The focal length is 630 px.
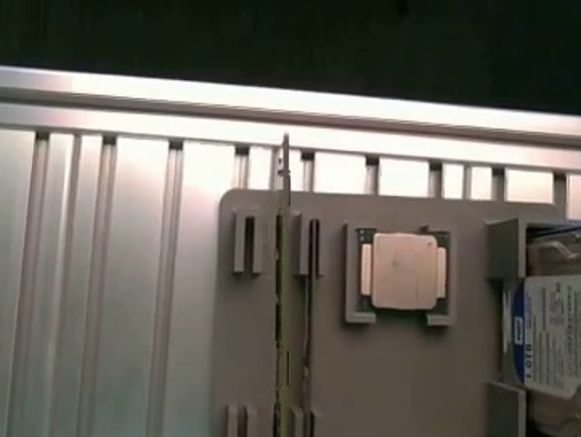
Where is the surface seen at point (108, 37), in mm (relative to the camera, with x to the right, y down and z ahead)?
(-356, -352, 1219)

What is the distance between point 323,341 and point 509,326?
10.5cm

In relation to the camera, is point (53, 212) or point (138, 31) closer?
point (53, 212)

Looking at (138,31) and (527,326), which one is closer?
(527,326)

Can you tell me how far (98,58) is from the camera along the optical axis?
1.21 m

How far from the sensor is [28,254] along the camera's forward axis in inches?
14.12

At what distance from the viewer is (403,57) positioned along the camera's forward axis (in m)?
1.29

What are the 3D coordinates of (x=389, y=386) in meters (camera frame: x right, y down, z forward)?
(0.056, 0.097, 0.365)

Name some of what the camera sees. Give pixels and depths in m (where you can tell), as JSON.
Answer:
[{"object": "ram", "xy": [286, 309]}, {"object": "grey holder", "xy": [381, 387], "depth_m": 0.365}, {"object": "processor chip", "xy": [405, 273], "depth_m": 0.362}]

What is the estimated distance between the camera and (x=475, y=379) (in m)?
0.37

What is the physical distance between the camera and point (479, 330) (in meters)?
0.38

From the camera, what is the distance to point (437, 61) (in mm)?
1293

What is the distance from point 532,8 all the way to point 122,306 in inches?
48.86

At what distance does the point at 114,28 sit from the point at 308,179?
97.3cm

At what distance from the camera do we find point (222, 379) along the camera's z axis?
0.36m

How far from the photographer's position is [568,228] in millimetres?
321

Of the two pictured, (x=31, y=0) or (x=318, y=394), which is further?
(x=31, y=0)

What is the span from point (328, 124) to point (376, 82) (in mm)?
913
